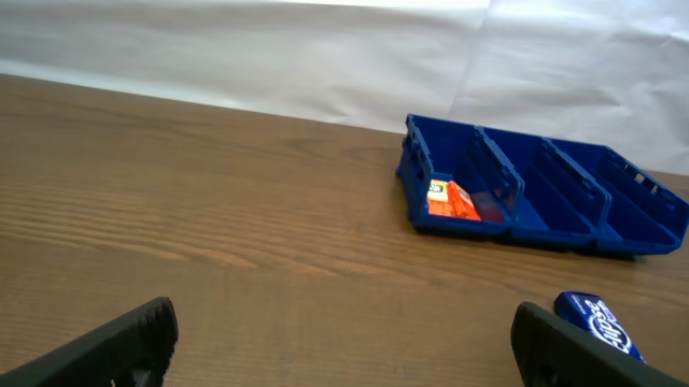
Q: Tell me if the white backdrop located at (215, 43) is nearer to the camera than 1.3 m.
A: yes
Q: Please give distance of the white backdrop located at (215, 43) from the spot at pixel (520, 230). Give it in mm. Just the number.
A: 496
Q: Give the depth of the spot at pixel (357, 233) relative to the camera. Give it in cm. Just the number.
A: 37.4
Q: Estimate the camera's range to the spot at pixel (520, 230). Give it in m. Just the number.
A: 0.371
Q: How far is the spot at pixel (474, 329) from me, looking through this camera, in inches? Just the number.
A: 11.7
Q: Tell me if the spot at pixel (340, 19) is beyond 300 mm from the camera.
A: yes
